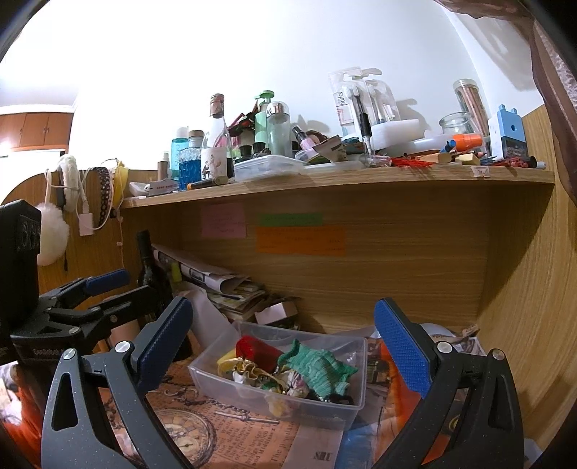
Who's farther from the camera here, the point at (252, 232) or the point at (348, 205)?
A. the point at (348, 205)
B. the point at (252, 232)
B
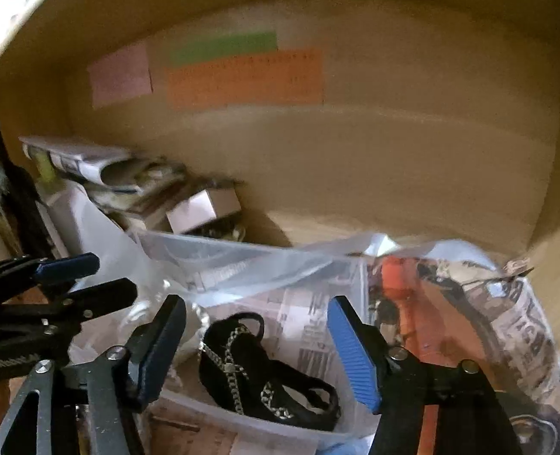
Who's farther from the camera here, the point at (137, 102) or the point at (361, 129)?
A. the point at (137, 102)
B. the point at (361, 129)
A
